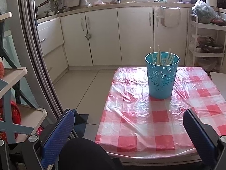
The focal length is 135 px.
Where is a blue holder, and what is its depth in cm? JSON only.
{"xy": [161, 78], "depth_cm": 47.3}
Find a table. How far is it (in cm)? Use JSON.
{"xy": [212, 120], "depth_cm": 38.6}
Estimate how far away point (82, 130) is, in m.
0.852
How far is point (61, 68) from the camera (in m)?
1.558
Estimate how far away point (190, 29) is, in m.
1.233
